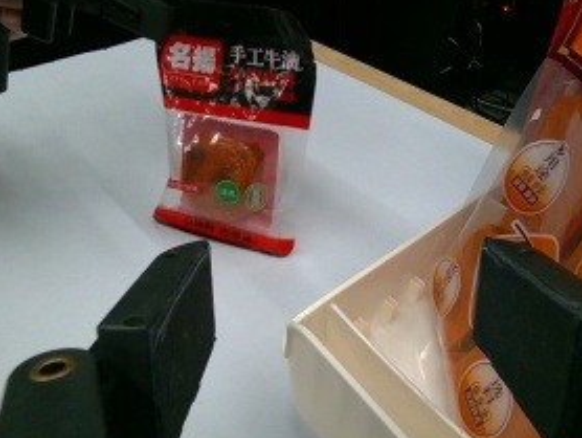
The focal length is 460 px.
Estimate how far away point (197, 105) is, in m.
0.293
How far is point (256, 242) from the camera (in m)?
0.321
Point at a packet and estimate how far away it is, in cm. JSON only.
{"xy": [235, 55], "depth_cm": 27.2}
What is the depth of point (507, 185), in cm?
22.2
